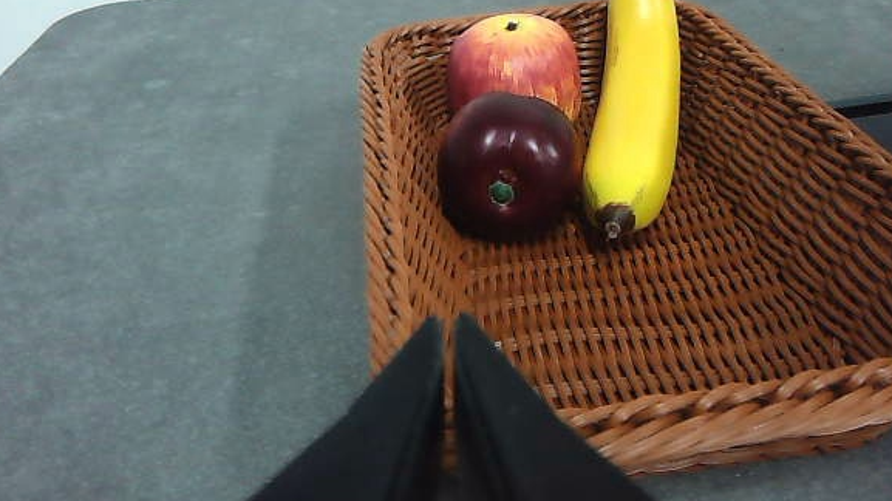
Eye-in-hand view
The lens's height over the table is 21.0 cm.
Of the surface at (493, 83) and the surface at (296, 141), the surface at (296, 141) is lower.
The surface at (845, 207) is 4.3 cm above the table.
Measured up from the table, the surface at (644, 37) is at 6.5 cm.
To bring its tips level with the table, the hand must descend 11.8 cm.
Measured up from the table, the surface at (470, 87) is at 5.8 cm.
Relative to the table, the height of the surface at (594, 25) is 5.4 cm.
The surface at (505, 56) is 7.2 cm above the table.
